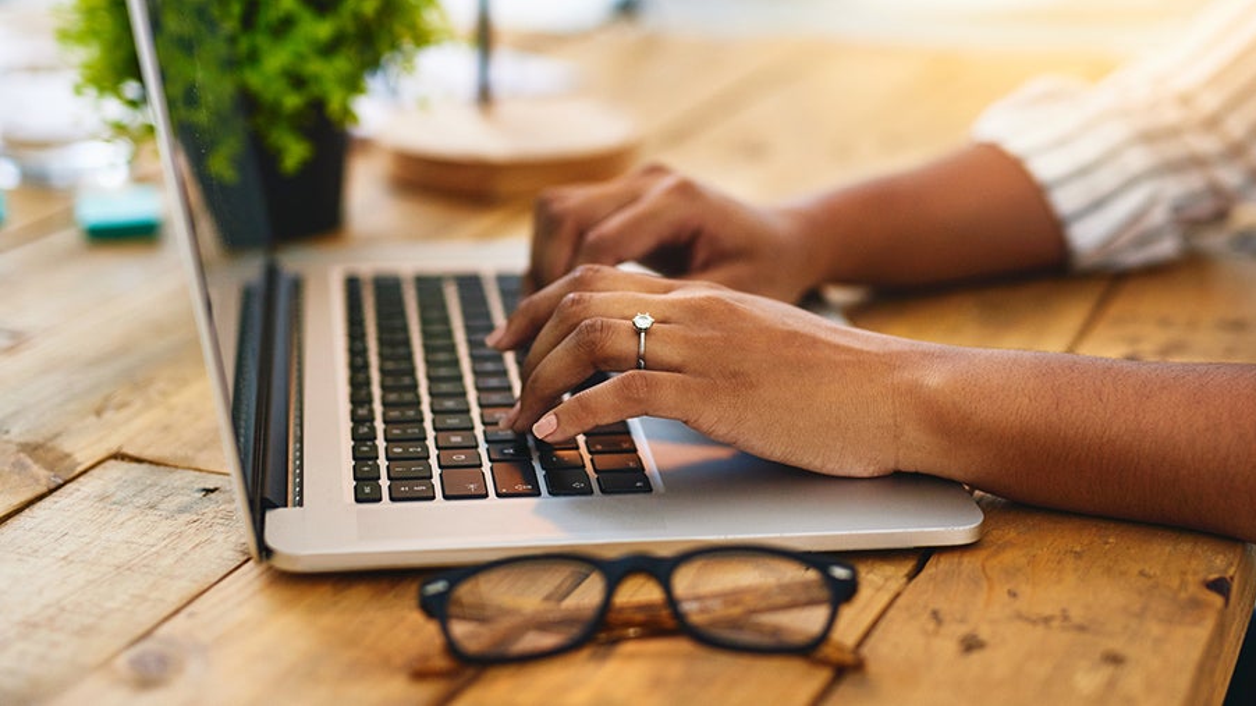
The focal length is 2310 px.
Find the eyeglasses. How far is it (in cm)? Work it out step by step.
Position in the image: (689, 591)
Endpoints: (421, 609), (855, 591)
Apparent span = √((855 − 421)² + (609 − 591)²) = 434 px
True span ≈ 13.5 cm
Distance from the camera = focal length × true span ÷ apparent span = 2310 × 13.5 ÷ 434 = 71.9 cm
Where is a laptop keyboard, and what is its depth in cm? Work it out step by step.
Position in the image: (457, 401)
Endpoints: (346, 308), (646, 492)
Apparent span = √((646 − 346)² + (492 − 308)²) = 352 px
True span ≈ 12.9 cm
Distance from the camera = focal length × true span ÷ apparent span = 2310 × 12.9 ÷ 352 = 84.7 cm
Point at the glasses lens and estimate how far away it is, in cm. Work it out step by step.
Position in the image: (754, 599)
Endpoints: (671, 586), (831, 613)
Apparent span = √((831 − 671)² + (613 − 586)²) = 162 px
True span ≈ 5.1 cm
Distance from the camera = focal length × true span ÷ apparent span = 2310 × 5.1 ÷ 162 = 72.7 cm
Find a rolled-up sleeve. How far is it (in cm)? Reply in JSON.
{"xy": [1223, 78], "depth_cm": 111.6}
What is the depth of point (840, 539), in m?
0.76
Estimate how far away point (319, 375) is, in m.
0.88
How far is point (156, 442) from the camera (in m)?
0.86
